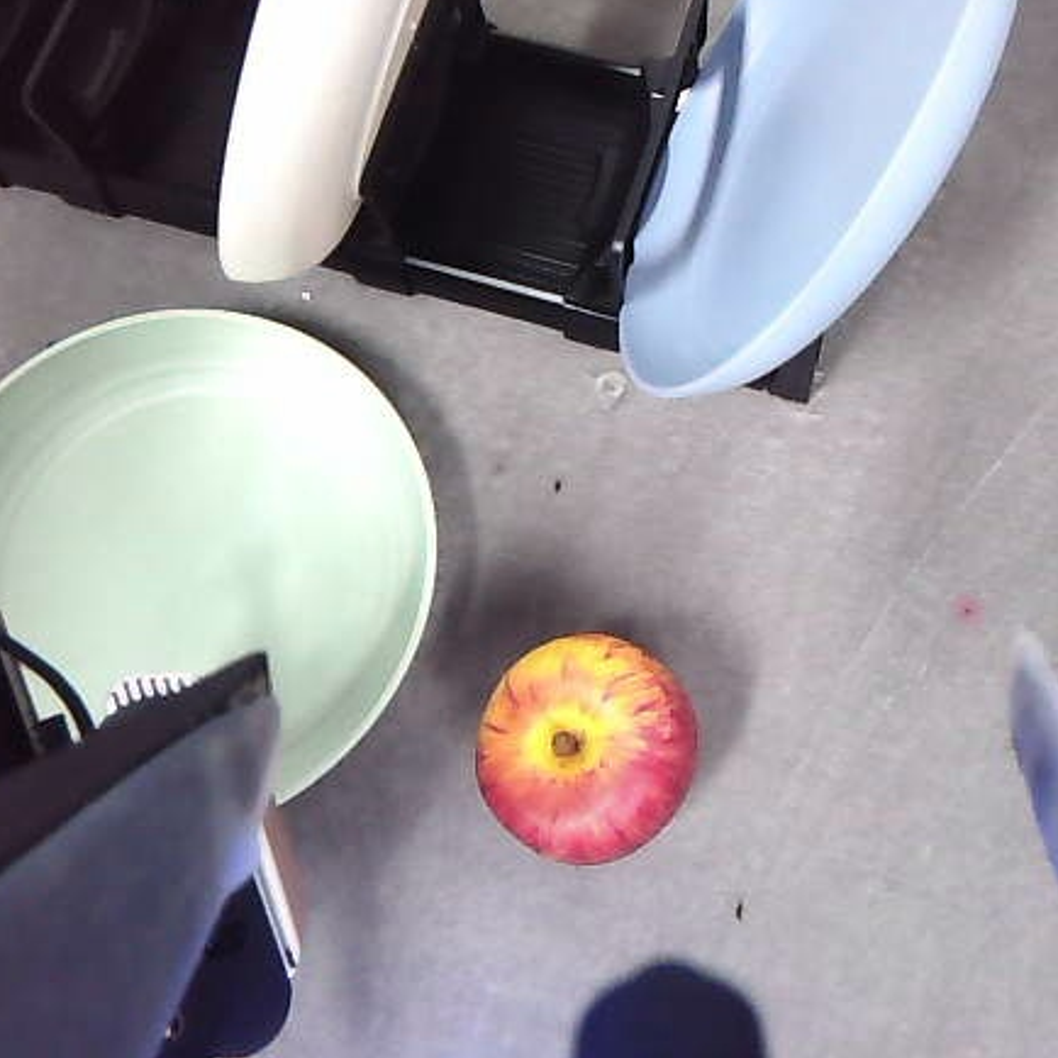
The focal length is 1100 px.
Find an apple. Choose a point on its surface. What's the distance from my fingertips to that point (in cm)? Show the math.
Where the fingertips would meet: pixel (652, 683), depth ~ 13.4 cm
Apple: pixel (588, 744), depth ~ 33.7 cm
Forward = object depth - fingertip depth = 33.7 - 13.4 = 20.3 cm
Right of the fingertips ~ -2.0 cm
Down from the fingertips ~ 5.8 cm
Total distance = sqrt(forward**2 + right**2 + down**2) = sqrt(20.3**2 + (-2.0)**2 + 5.8**2) = 21.2 cm
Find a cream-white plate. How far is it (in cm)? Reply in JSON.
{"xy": [330, 74], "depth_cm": 28.7}
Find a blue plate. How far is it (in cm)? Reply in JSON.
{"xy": [830, 123], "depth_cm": 36.8}
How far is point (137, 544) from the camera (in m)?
0.421
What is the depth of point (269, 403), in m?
0.432
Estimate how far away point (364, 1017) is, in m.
0.379
